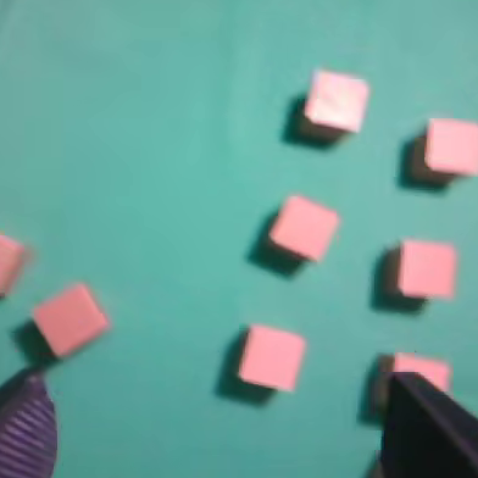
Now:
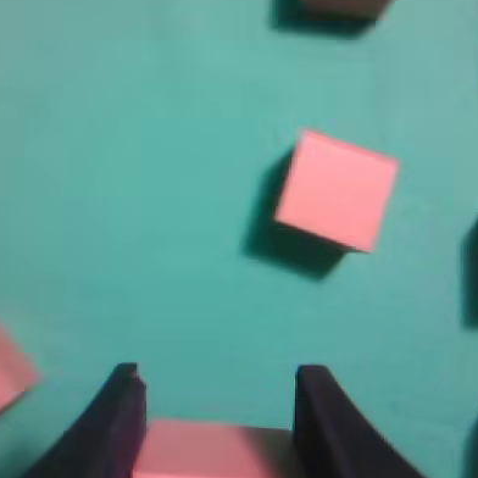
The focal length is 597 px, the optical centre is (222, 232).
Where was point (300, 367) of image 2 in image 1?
on the gripper
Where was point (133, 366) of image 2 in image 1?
on the gripper
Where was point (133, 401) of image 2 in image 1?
on the gripper
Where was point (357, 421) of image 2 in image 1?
on the gripper
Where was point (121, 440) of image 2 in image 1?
on the gripper
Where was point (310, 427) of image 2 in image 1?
on the gripper
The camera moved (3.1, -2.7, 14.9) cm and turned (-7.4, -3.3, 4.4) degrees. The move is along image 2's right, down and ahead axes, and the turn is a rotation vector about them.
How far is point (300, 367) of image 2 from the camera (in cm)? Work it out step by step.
In image 1: it moves with the camera, so can't triangulate
Depth ≈ 11.6 cm
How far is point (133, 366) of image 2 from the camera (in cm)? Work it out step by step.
In image 1: it moves with the camera, so can't triangulate
Depth ≈ 11.3 cm
